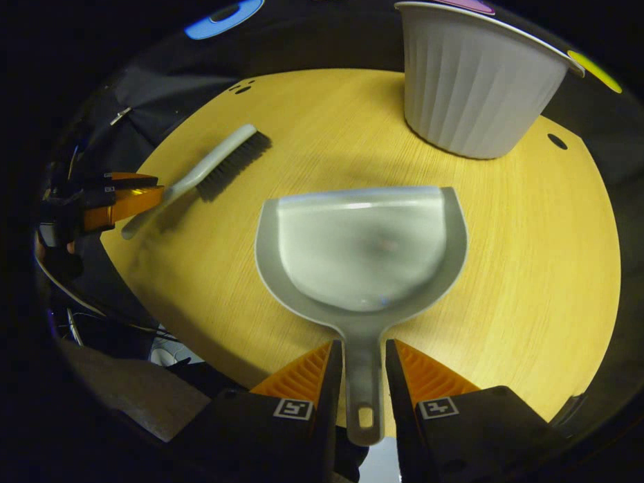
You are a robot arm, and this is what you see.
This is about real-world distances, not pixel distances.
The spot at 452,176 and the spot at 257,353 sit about 31.8 cm from each other.
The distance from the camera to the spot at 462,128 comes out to 17.4 cm.
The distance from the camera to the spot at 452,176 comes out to 22.1 cm.
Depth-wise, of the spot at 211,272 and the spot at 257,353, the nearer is the spot at 257,353.
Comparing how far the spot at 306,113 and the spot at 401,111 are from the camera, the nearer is the spot at 401,111.
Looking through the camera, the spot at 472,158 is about 22.2 cm away.
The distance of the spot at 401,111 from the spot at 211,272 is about 37.9 cm.
